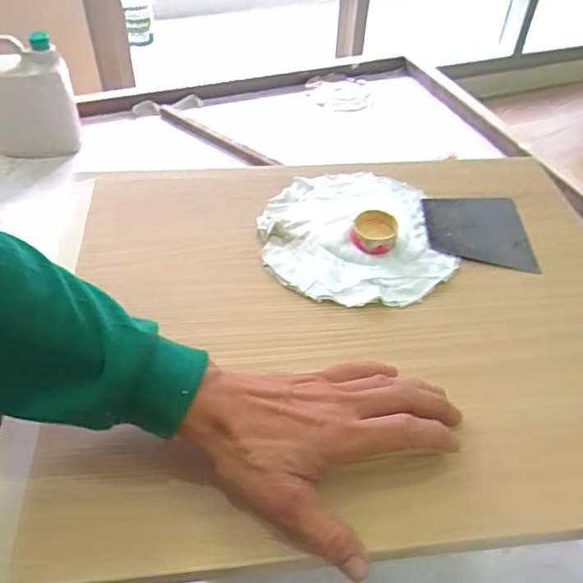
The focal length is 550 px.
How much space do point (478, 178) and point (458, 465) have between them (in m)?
0.329

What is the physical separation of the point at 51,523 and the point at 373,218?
342 millimetres

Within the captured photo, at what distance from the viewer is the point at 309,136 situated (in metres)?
1.553

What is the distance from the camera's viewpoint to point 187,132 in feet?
4.461

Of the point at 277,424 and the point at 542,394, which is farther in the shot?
the point at 542,394

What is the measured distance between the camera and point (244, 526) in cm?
32.7

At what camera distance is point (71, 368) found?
0.298 m

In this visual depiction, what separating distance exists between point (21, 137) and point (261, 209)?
1.001 meters

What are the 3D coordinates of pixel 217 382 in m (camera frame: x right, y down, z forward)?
(-0.045, 0.055, 0.331)

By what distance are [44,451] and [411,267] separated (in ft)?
1.046

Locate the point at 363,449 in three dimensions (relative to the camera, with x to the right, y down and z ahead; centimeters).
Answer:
(4.2, 9.3, 32.2)

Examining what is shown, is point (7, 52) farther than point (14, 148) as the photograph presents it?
No

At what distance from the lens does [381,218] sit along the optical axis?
19.45 inches

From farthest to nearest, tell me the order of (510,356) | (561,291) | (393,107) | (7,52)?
(393,107)
(7,52)
(561,291)
(510,356)

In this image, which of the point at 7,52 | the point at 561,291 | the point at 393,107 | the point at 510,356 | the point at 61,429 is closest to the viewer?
the point at 61,429

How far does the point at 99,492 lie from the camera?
33.9 centimetres

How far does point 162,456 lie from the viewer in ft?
1.173

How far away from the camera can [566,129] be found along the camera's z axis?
2249 millimetres

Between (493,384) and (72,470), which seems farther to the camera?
(493,384)

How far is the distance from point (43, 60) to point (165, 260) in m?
0.878

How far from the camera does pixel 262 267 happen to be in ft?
1.578

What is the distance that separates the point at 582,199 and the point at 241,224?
862 millimetres

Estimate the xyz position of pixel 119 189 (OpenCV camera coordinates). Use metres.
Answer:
(-0.173, -0.103, 0.553)
